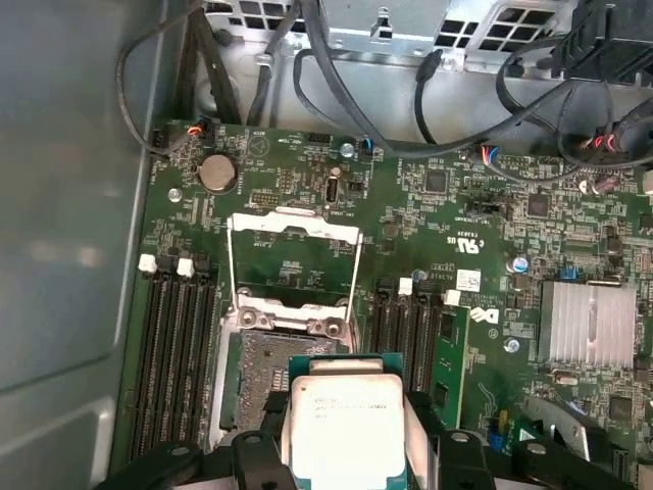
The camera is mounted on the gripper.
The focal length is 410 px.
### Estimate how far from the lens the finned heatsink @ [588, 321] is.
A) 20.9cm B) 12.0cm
A

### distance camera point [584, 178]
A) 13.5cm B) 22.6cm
B

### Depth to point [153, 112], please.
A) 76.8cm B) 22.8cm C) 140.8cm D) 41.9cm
B

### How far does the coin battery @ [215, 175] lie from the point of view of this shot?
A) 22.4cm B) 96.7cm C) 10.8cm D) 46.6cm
A

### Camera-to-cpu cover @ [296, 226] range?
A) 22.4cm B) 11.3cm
A

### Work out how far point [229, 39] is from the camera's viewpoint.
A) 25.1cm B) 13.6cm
A

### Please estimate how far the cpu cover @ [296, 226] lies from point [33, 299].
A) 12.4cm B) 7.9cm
A

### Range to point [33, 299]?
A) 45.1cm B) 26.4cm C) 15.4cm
C

